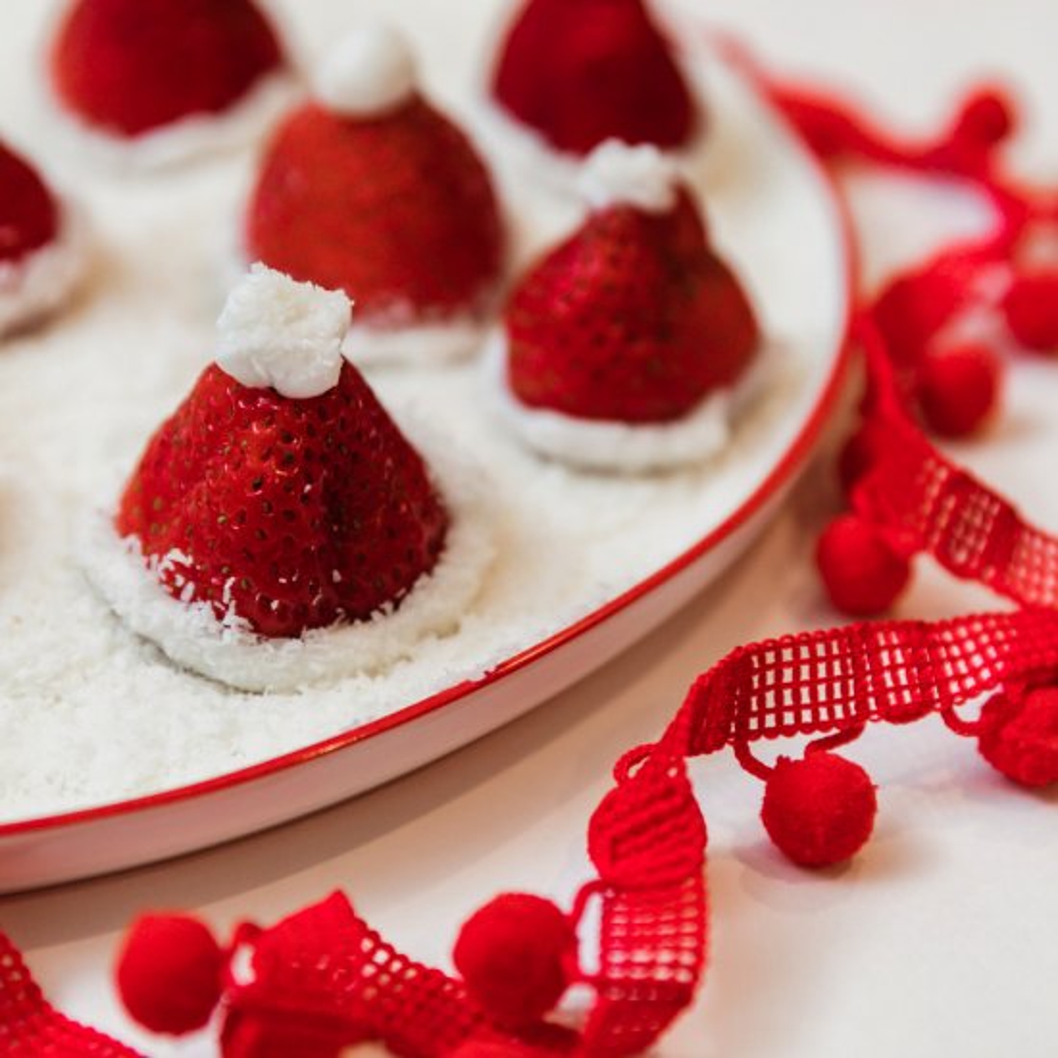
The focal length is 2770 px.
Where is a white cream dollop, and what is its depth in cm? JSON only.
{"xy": [283, 333], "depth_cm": 26.8}
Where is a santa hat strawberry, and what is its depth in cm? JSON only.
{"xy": [279, 508], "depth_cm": 27.5}
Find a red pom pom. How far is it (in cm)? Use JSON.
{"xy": [516, 957], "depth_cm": 25.6}
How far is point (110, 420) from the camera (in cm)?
31.7
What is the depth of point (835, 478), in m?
0.33
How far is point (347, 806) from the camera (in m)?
0.28
